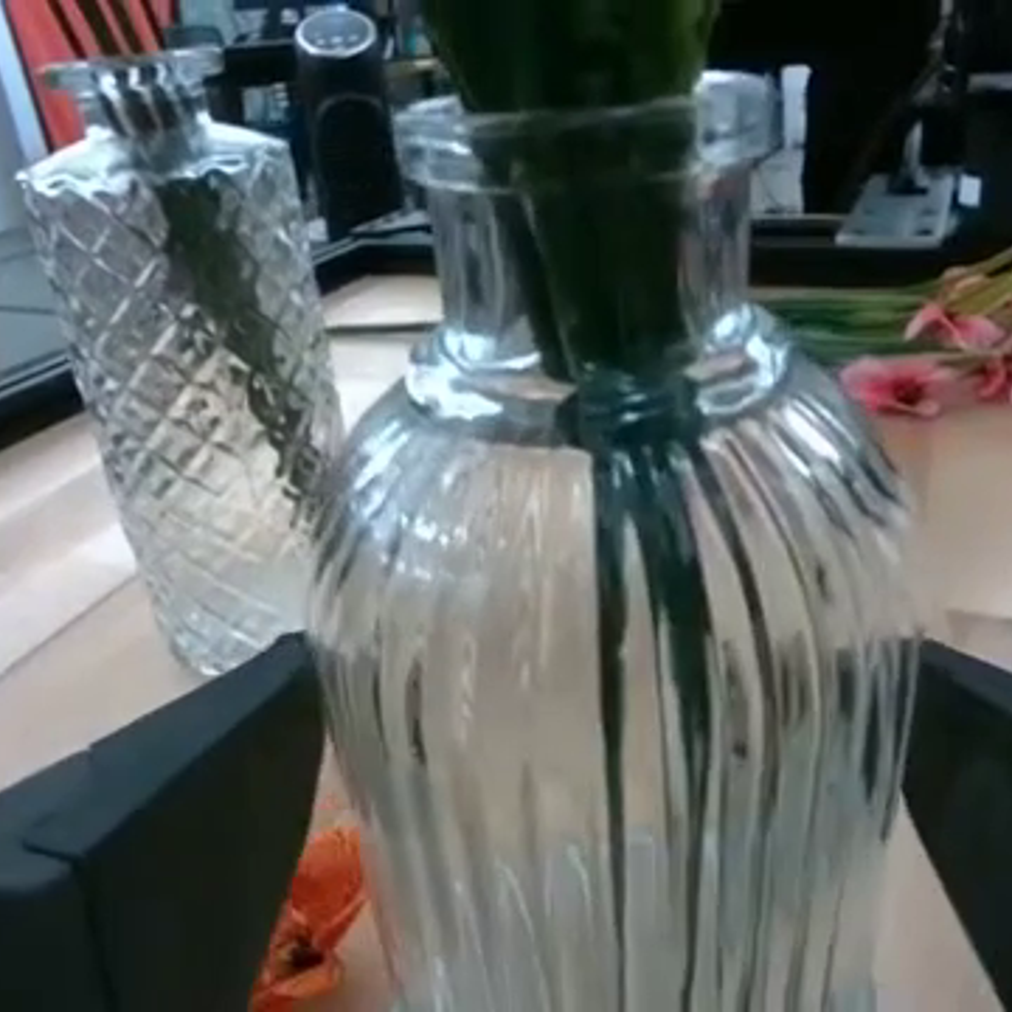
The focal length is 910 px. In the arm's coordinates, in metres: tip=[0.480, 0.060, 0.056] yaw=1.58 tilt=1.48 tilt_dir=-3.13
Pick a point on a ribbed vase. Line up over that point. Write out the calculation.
Ribbed vase: at (600, 563)
Spot straight below the gripper: below the picture
Offset right in the picture ≈ -0.002 m
Offset up in the picture ≈ -0.026 m (measured parallel to the ground, though from here the point appears above the landing spot)
Picture right, in the arm's axes = (cos(yaw), sin(yaw)) = (cos(1.58), sin(1.58)) = (-0.009, 1.000)
Picture up, in the arm's axes = (-sin(yaw), cos(yaw)) = (-1.000, -0.009)
Move = offset right × picture right + offset up × picture up = -0.002 × (-0.009, 1.000) + (-0.026) × (-1.000, -0.009) = (0.026, -0.002) m
Goal = tip + move = (0.480, 0.060) + (0.026, -0.002) = (0.506, 0.058) m
Length of the move = √(0.026² + (-0.002)²) = 0.026 m
Lined up already (within 0.02 m)? 0.026 ≥ 0.02, so no
